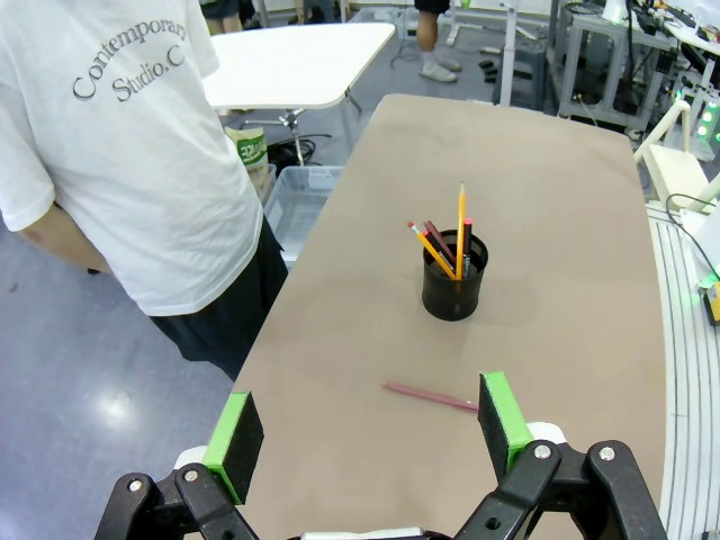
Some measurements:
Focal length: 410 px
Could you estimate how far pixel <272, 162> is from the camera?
87.7 in
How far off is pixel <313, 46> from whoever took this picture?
46.5 in
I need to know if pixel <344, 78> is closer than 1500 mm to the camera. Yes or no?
yes
